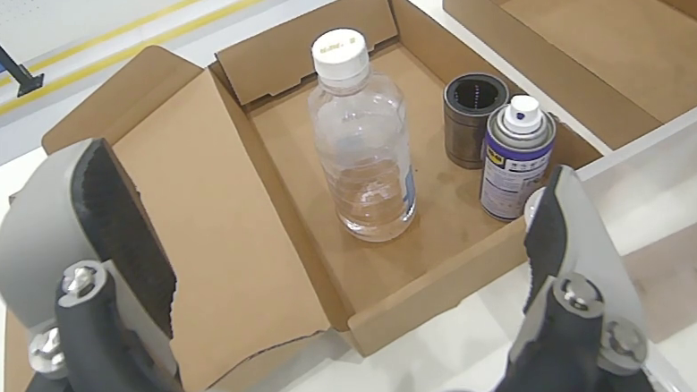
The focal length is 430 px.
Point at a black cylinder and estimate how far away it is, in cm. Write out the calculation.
Position in the image: (471, 96)
Edges: (451, 159), (485, 74)
Size in pixels = √((485 − 451)² + (159 − 74)²) = 92 px
Real size ≈ 7.9 cm
Distance = focal length × real size ÷ size in pixels = 430 × 7.9 ÷ 92 = 36.9 cm
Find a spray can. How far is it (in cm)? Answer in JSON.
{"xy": [518, 138], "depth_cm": 27.7}
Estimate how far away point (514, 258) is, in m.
0.30
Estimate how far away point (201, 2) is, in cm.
237.2
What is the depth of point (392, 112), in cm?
25.9
